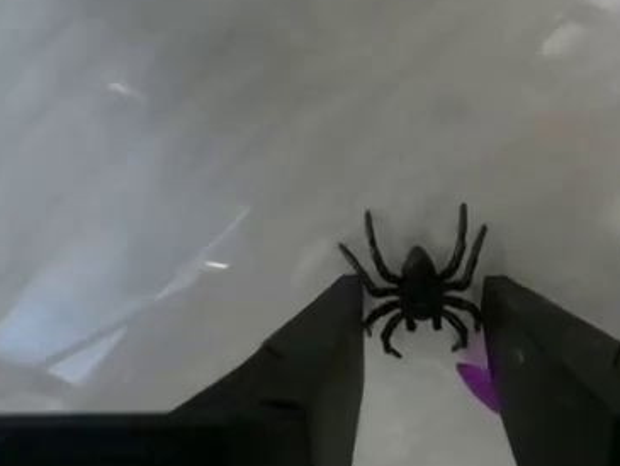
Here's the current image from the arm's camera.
Which half of the photo could you skip when looking for the black spider, right or left?
a. left
b. right
a
To centre the black spider, which direction would be productive to pan, right or left?
a. left
b. right
b
